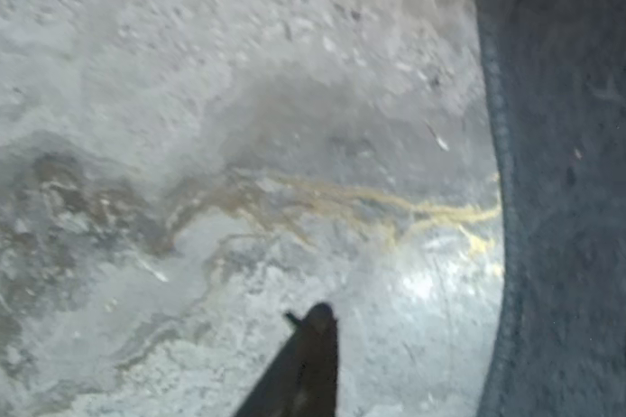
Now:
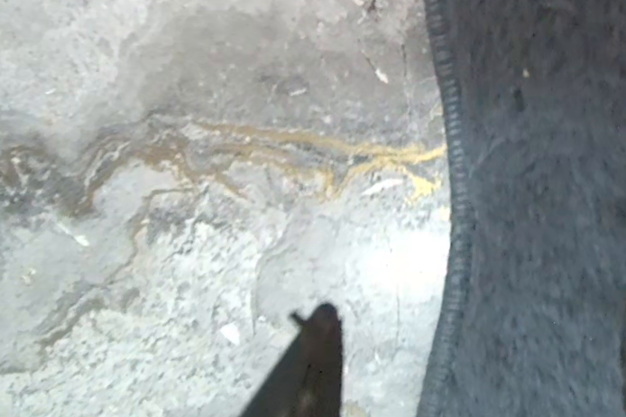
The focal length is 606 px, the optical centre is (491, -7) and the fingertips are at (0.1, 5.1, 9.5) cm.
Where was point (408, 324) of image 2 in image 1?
[460, 369]
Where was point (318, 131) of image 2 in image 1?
[382, 189]
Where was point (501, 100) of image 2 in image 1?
[554, 176]
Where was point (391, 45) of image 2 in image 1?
[452, 117]
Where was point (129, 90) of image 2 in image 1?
[211, 145]
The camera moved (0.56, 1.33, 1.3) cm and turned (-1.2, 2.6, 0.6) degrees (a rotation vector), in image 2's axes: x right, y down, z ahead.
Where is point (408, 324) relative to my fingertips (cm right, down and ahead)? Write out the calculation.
In image 1: (460, 369)
Lens distortion: small
With the camera's turn undone = (460, 369) rotated by (1.2, -2.6, -0.6) degrees = (437, 353)
Parallax in x = 437 − 408 = 29 px
Pixels from centre = 437 − 491 = -54 px
Depth = (focal length × move right − pixels from centre × move ahead) ÷ parallax = (606 × 0.56 − (-54) × 1.3) ÷ 29 = (339.36 − (-70.2)) ÷ 29 = 409.56 ÷ 29 = 14.1 cm
Right of the camera ≈ -1.9 cm
Down from the camera ≈ 7.2 cm
From the fingertips = (right, down, depth) − fingertips = (-1.9, 7.2, 14.1) − (0.1, 5.1, 9.5) = (-2.0, 2.1, 4.6) cm
Would closing now pinch that exact spot? no
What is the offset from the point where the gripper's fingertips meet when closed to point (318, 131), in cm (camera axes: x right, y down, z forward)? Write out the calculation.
In image 1: (382, 189)
Lens distortion: small, but non-square pixels can throw off triangulation
Estimated depth ≈ 13.5 cm
Right of the camera ≈ -3.9 cm
Down from the camera ≈ 2.9 cm
From the fingertips = (right, down, depth) − fingertips = (-3.9, 2.9, 13.5) − (0.1, 5.1, 9.5) = (-4.0, -2.2, 4.0) cm
Would closing now pinch that exact spot? no
